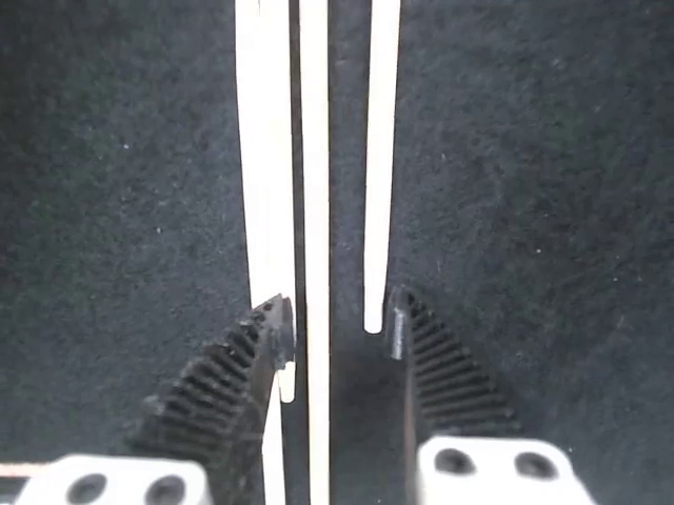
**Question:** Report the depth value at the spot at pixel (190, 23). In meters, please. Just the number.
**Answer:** 0.104

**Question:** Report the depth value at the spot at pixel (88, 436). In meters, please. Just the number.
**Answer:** 0.138

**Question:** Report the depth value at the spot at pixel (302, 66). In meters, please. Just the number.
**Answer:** 0.110

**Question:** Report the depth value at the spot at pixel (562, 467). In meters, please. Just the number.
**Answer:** 0.074

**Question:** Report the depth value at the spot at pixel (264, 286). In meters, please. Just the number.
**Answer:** 0.127

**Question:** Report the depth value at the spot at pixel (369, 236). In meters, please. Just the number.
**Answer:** 0.124

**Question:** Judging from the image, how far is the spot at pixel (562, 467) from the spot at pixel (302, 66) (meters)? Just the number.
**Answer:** 0.093

